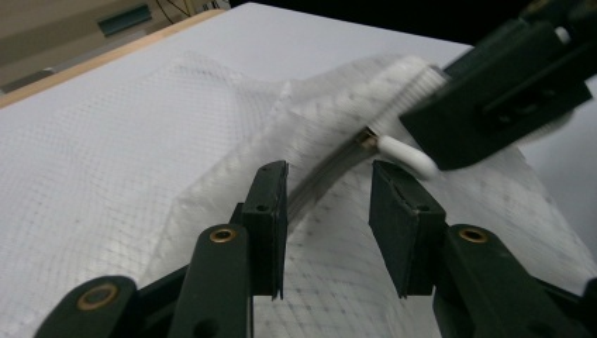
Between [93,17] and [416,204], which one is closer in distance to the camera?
[416,204]

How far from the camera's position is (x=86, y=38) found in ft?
3.760

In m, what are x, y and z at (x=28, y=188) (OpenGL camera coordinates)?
(-0.189, -0.013, -0.212)

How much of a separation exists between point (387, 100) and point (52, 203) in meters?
0.220

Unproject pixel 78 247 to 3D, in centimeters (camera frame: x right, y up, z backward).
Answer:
(-12.4, -4.4, -17.1)

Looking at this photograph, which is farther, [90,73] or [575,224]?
[90,73]

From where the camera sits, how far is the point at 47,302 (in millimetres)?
150

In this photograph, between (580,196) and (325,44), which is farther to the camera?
(325,44)

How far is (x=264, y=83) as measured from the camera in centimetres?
27.0

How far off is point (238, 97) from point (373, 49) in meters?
0.136

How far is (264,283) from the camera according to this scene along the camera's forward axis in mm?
72

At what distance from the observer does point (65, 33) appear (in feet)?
3.611

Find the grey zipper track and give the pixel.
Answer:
(331,169)

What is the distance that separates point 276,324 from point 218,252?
83 millimetres

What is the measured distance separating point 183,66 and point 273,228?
0.293m

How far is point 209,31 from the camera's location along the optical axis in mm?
380

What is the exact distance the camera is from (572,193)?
0.155 metres

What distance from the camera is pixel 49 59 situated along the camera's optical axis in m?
1.101
